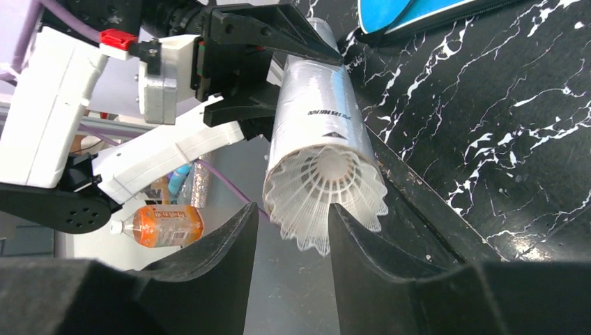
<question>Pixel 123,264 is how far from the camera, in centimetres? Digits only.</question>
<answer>206.0</answer>
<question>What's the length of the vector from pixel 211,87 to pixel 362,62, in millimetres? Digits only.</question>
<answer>248</answer>
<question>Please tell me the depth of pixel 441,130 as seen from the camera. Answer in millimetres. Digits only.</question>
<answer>348</answer>
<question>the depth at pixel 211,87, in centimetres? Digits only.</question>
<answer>28.8</answer>
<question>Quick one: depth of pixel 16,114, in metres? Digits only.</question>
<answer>0.289</answer>
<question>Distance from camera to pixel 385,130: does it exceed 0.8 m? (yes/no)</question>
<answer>No</answer>
